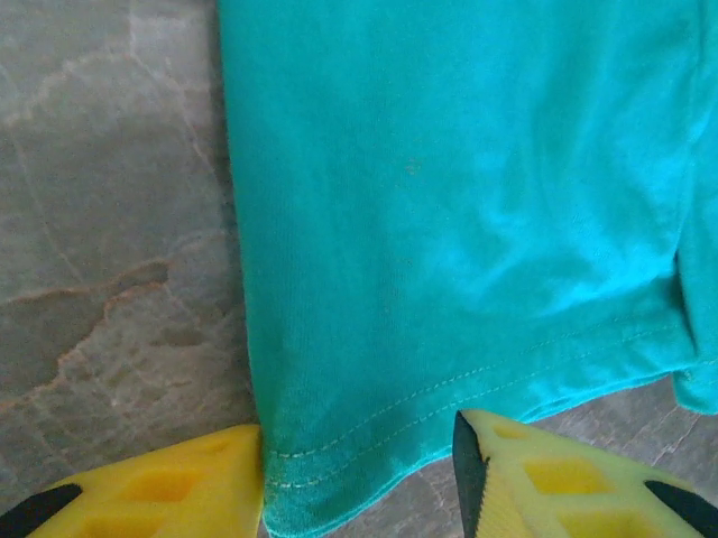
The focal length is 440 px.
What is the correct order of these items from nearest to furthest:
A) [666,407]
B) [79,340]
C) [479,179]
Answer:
[79,340]
[479,179]
[666,407]

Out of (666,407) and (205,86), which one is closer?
(205,86)

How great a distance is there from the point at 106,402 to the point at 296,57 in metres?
0.075

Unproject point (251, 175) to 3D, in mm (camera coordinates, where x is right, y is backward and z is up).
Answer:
(-19, -83, 18)

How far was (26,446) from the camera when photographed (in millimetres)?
78

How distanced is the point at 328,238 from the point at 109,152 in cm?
4.2

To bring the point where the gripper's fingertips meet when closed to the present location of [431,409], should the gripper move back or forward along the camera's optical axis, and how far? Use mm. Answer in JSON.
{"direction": "forward", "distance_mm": 17}

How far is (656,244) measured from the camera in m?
0.134

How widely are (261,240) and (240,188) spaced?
0.42 inches

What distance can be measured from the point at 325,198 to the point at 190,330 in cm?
3.8

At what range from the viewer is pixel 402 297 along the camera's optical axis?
10.5 centimetres

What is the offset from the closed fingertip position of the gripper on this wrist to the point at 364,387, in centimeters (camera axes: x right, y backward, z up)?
(0.1, -0.8, 0.8)

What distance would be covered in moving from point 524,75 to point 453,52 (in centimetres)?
2.3

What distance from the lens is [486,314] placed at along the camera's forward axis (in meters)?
0.117

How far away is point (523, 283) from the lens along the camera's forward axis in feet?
0.392

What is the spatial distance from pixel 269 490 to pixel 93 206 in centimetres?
6.5

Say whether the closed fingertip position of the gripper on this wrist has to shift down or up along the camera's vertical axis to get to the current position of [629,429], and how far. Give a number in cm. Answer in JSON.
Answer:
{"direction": "down", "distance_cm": 2.6}

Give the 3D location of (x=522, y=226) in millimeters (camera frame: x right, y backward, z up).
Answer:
(44, -115, 11)

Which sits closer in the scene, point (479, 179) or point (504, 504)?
point (504, 504)

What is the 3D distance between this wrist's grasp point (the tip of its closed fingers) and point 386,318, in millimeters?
26

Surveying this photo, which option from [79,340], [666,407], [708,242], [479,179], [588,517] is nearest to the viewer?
[588,517]

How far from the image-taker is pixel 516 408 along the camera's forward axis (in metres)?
0.120

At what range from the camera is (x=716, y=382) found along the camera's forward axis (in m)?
0.144

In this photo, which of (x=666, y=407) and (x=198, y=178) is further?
(x=666, y=407)

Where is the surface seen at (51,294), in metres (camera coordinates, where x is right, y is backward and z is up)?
(-0.052, -0.076, -0.004)

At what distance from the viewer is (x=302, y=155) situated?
87mm

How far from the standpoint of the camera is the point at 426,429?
4.33 inches
